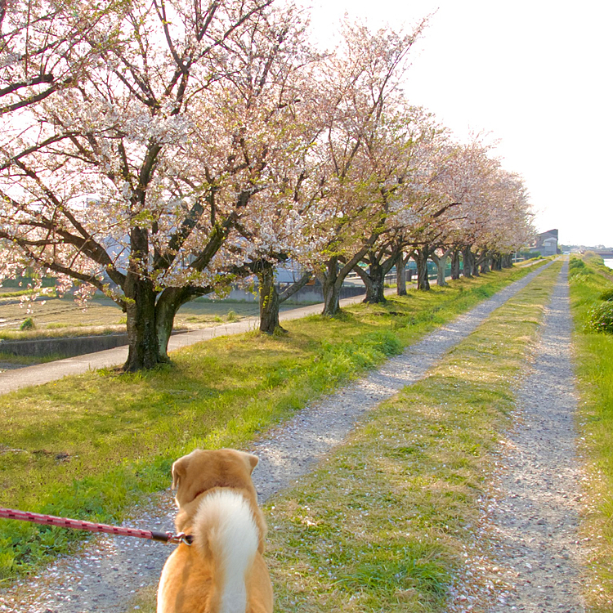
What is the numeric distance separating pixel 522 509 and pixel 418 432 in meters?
2.35

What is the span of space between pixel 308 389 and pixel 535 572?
20.4 feet

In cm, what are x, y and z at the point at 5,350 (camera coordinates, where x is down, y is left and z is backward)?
(165, 1133, -2047)

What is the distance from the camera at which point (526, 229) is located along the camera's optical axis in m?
64.9

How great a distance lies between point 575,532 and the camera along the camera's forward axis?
5051mm

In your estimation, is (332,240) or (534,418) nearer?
(534,418)

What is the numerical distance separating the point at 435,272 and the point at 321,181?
55991 mm

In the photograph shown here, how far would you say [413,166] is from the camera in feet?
76.4

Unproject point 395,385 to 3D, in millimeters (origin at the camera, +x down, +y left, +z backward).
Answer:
(1623, -1825, -11195)

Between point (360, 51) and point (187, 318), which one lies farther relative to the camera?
point (187, 318)

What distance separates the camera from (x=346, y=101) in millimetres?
20328

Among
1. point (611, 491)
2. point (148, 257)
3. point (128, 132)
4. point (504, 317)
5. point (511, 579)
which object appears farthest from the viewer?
point (504, 317)

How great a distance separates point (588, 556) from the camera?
15.1ft

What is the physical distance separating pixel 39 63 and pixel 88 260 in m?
6.11

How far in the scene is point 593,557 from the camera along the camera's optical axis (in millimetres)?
4562

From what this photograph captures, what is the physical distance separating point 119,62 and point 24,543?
10.0 metres

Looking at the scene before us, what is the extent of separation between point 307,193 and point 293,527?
13958 mm

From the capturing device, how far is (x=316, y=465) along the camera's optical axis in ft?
22.0

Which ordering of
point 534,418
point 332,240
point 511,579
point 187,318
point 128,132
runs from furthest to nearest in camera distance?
point 187,318, point 332,240, point 128,132, point 534,418, point 511,579

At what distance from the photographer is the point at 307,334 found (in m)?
20.2

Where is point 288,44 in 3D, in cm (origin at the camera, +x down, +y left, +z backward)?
(-712, 48, -1479)

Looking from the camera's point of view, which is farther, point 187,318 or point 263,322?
point 187,318

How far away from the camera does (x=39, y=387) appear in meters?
13.4
